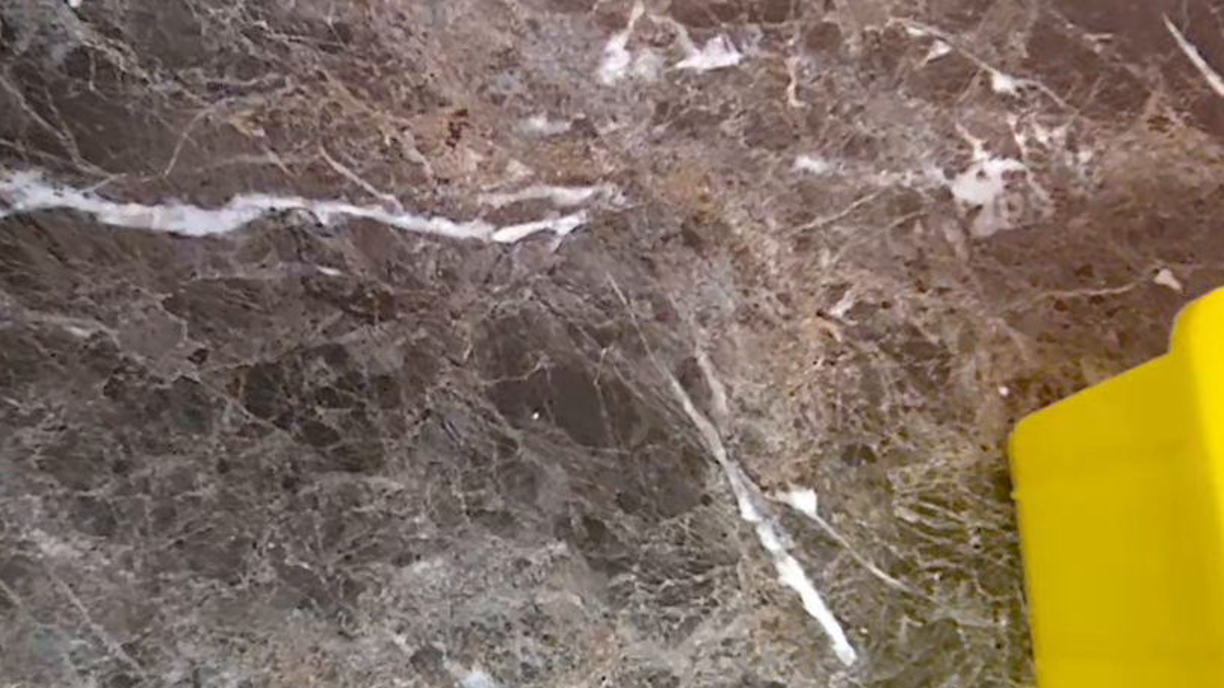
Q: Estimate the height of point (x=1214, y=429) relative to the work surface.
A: ~2.9 inches.
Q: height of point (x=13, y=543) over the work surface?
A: ~0.0 inches.
